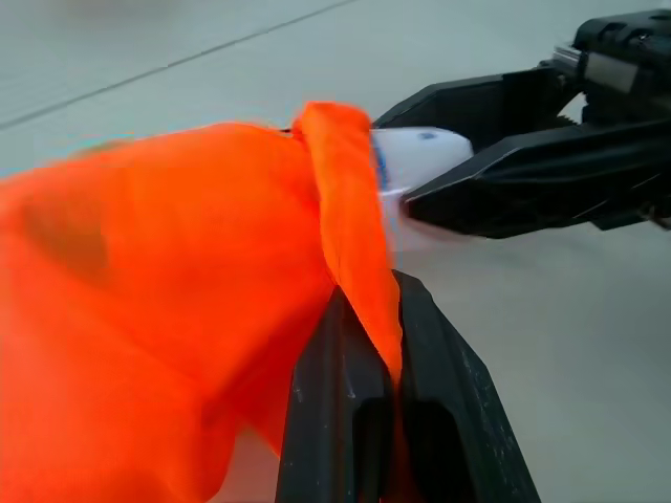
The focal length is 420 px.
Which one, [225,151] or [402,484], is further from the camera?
[225,151]

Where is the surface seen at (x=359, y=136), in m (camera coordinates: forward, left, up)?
(0.106, -0.006, 0.030)

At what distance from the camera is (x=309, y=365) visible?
6.5cm

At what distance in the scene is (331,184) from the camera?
8.8 cm

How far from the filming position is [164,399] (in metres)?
0.09

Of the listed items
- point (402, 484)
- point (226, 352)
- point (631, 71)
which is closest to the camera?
point (402, 484)

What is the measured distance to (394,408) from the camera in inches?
2.49

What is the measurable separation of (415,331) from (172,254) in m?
0.06

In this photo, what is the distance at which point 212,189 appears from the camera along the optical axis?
0.10 m

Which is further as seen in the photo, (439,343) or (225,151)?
(225,151)

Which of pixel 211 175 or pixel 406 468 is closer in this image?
pixel 406 468

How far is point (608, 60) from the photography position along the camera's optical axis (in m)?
0.13

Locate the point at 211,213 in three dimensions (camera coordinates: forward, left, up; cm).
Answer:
(10.0, 3.0, 1.0)

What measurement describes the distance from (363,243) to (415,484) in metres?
0.04

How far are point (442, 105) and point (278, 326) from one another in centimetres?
9.7

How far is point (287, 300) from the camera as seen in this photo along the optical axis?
98 millimetres

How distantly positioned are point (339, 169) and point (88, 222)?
62 mm

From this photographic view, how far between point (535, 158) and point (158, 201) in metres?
0.09

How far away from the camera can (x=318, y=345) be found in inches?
2.68

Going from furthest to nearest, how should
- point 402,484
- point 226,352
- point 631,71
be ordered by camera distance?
point 631,71
point 226,352
point 402,484

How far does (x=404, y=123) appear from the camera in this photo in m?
0.14

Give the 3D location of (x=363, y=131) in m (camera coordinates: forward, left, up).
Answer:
(0.111, -0.008, 0.032)

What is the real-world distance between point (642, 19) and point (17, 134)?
287mm
